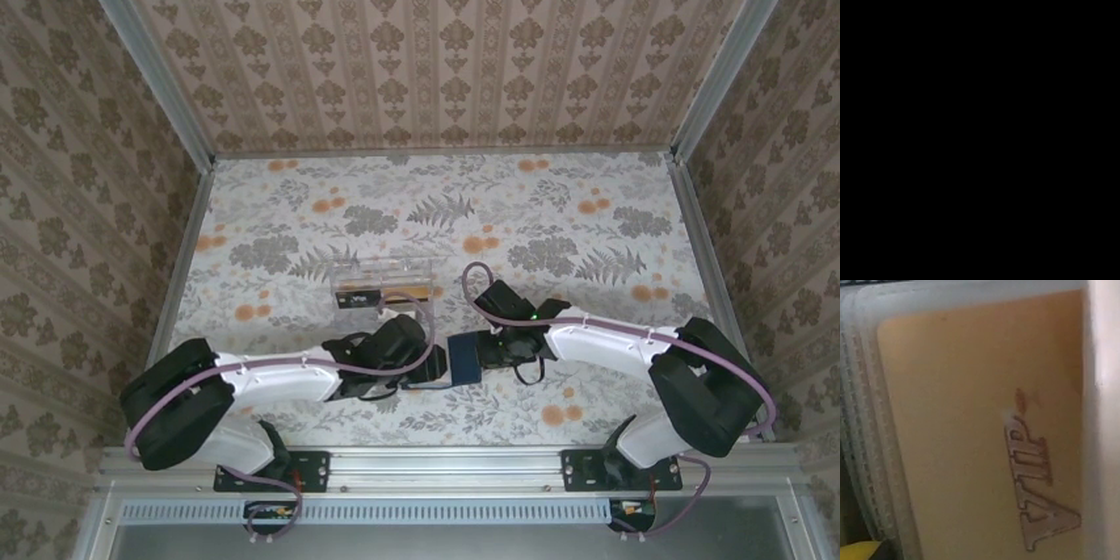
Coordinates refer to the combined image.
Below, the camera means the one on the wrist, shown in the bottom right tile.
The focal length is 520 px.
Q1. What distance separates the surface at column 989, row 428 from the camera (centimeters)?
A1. Approx. 9.6 cm.

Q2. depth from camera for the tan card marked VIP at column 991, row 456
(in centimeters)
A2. Approx. 9.6 cm.

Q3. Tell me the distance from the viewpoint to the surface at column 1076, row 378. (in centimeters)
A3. Approx. 10.2 cm.

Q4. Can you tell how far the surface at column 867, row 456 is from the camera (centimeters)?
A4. Approx. 9.2 cm.

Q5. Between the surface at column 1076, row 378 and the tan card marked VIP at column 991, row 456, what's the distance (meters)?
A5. Approx. 0.023 m.

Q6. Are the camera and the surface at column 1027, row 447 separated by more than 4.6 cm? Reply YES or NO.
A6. YES.

